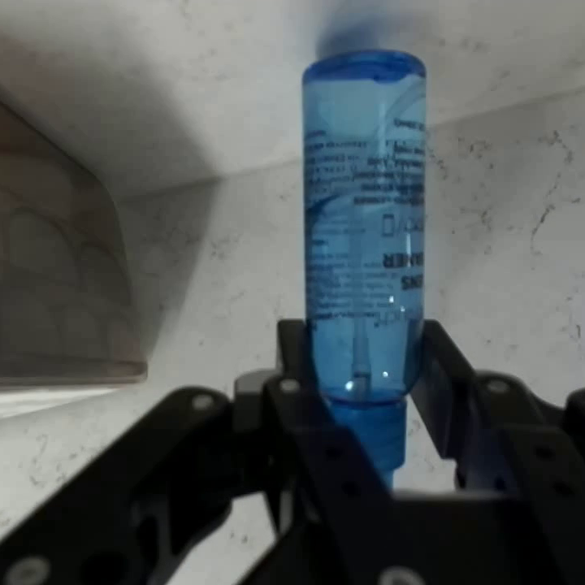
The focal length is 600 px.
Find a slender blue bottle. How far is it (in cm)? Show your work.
Position in the image: (364, 204)
Opposite edges: (305, 267), (424, 267)
Apparent size = 424 - 305 = 119 px
True size ~ 3.0 cm
Depth = focal length * true size / apparent size = 600 * 3.0 / 119 = 15.1 cm
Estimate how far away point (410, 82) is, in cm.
14.4
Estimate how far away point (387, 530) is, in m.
0.077
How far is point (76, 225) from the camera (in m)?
0.185
